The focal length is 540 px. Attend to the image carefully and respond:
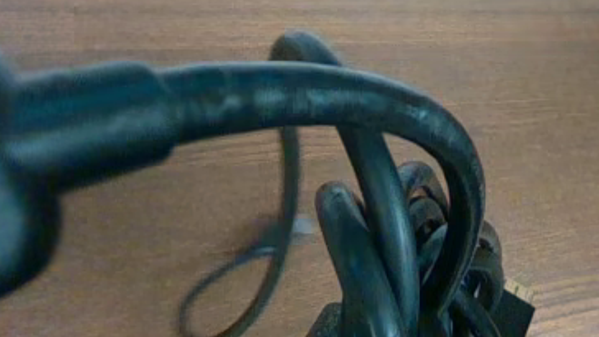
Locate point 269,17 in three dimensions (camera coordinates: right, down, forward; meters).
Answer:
(-0.025, -0.131, 0.468)

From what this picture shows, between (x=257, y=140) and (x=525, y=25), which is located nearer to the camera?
(x=257, y=140)

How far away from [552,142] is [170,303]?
353 mm

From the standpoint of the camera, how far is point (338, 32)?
1.565 ft

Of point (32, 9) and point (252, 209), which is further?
point (32, 9)

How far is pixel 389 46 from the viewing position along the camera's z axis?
0.481 meters

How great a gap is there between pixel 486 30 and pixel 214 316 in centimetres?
37.7

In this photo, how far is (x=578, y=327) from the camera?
39.1 centimetres

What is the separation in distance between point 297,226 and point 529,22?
0.353 m

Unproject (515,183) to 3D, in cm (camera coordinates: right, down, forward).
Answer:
(18.7, 1.3, 44.1)

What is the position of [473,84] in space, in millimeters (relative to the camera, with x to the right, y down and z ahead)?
(163, -79, 482)

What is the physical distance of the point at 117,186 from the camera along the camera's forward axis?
376 mm

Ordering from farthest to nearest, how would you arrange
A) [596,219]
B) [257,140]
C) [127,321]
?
[596,219] > [257,140] > [127,321]

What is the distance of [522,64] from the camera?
50.9 cm

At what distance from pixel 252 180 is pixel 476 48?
0.265 meters

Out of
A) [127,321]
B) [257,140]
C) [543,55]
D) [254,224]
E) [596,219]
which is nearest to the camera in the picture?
[127,321]

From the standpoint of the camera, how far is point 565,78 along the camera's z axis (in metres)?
0.514

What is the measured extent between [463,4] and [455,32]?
45 millimetres

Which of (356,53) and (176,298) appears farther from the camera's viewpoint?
(356,53)

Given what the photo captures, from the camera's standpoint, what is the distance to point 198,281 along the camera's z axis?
358mm

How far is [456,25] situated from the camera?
51.3 cm

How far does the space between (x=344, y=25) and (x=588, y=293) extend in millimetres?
311

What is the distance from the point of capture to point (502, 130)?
1.523 feet
